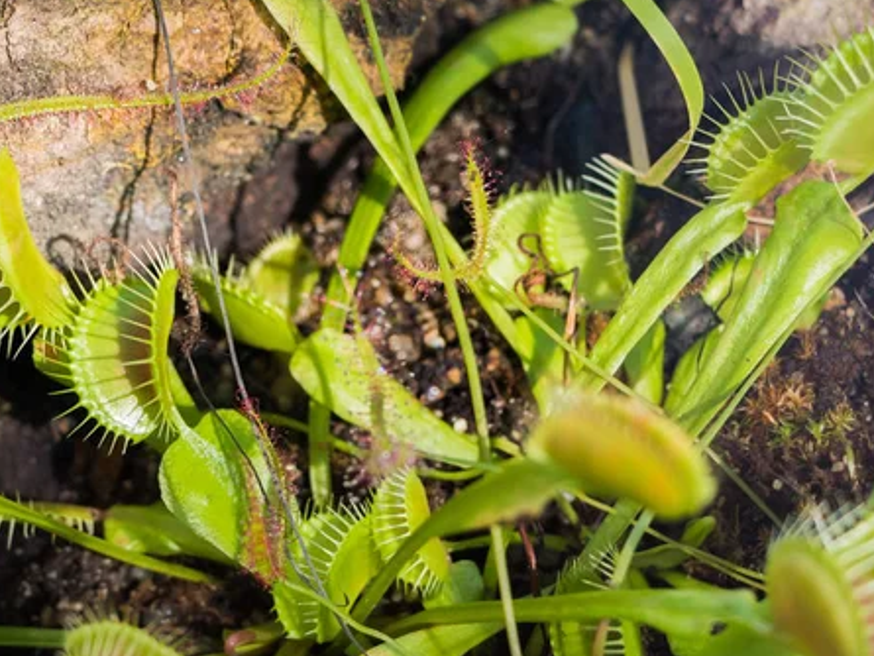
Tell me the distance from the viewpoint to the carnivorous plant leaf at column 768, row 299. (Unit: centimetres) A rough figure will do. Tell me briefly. It's about 20 centimeters away.
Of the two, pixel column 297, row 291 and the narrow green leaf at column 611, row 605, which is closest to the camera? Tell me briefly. The narrow green leaf at column 611, row 605 is closer.
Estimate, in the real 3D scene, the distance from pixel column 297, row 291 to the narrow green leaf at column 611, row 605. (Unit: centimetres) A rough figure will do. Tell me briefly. ~9 centimeters
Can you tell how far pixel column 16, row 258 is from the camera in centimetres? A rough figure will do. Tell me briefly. Its depth is about 20 centimeters.
